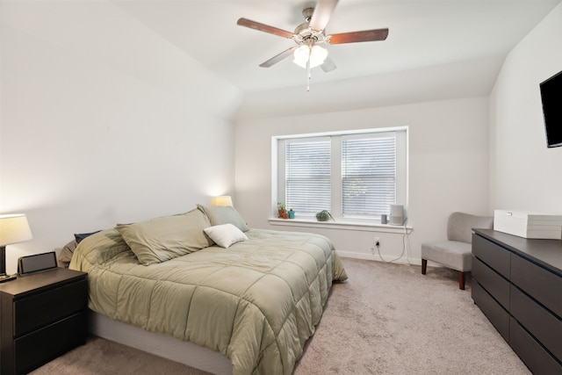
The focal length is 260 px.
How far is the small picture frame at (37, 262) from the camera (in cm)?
198.0
